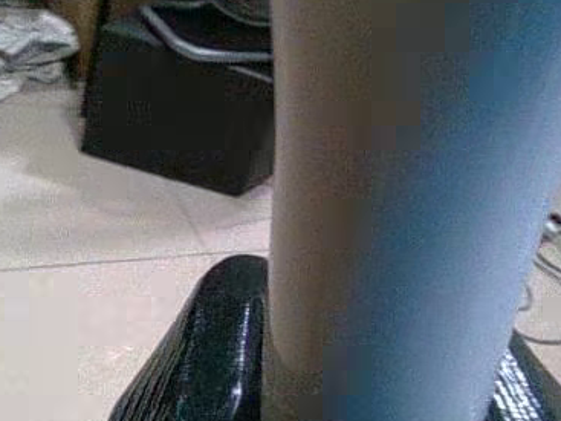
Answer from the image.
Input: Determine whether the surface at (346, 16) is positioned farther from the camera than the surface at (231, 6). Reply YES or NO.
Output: NO
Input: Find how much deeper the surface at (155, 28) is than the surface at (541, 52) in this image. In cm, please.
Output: 111.7
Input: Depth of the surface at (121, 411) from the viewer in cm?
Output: 6.8
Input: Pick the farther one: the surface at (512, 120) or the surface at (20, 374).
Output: surface at (20, 374)
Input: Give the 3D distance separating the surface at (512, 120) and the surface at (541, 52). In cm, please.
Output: 0.7
